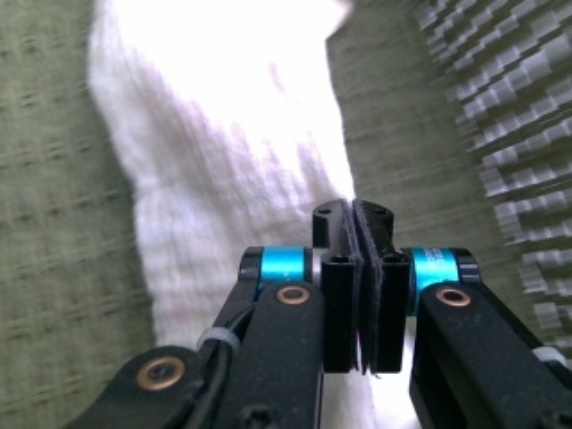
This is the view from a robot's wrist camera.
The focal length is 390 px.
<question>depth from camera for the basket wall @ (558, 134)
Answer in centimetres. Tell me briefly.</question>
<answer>The basket wall @ (558, 134) has a depth from the camera of 14.8 centimetres.</answer>
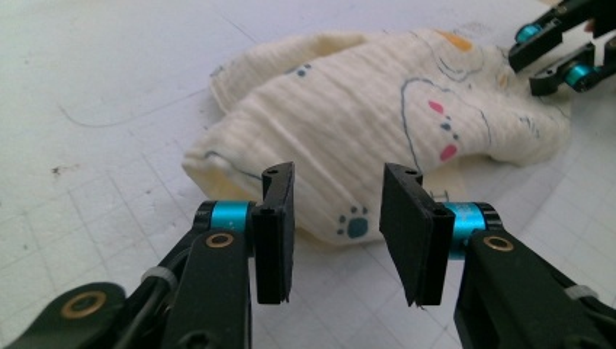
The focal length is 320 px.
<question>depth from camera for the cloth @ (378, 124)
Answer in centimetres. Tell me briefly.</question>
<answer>The cloth @ (378, 124) has a depth from the camera of 14.6 centimetres.</answer>
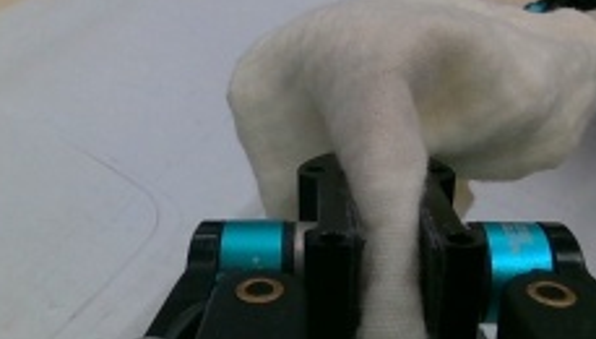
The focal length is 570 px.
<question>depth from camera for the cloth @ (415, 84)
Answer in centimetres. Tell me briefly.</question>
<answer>The cloth @ (415, 84) has a depth from the camera of 11.4 centimetres.</answer>
